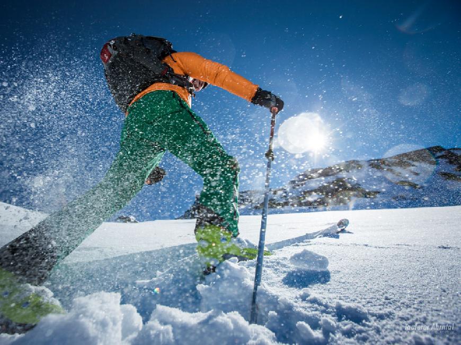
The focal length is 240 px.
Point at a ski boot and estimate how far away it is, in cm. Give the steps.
Position in the image: (221, 247)
Endpoints: (197, 241), (269, 254)
Size in the image = √((269 − 197)² + (254 − 241)²) = 73 px
Physical size ≈ 33.1 cm
Distance from the camera = focal length × physical size / size in the image = 240 × 33.1 / 73 = 108.8 cm
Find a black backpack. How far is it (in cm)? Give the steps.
Position in the image: (137, 66)
Endpoints: (104, 67), (187, 76)
Size in the image = √((187 − 104)² + (76 − 67)²) = 83 px
Physical size ≈ 41.7 cm
Distance from the camera = focal length × physical size / size in the image = 240 × 41.7 / 83 = 120.6 cm
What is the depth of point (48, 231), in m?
1.027
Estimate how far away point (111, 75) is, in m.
1.215
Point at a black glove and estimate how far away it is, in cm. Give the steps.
Position in the image: (267, 99)
Endpoints: (254, 94), (283, 106)
Size in the image = √((283 − 254)² + (106 − 94)²) = 31 px
Physical size ≈ 17.1 cm
Distance from the camera = focal length × physical size / size in the image = 240 × 17.1 / 31 = 132.4 cm
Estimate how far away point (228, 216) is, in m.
1.079
